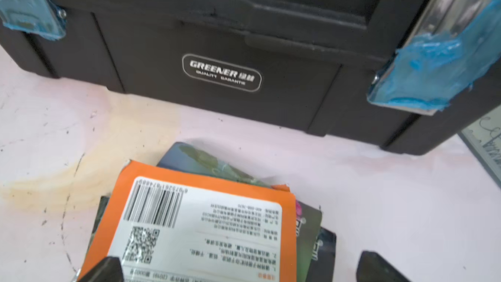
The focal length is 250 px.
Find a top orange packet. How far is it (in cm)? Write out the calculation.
Position in the image: (199, 235)
Edges: (85, 256), (295, 256)
Apparent size = 295 − 85 = 210 px
Physical size ≈ 11.5 cm
Distance from the camera = focal length × physical size / apparent size = 250 × 11.5 / 210 = 13.7 cm
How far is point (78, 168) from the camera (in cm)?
19.1
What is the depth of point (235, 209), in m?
0.156
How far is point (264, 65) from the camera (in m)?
0.172
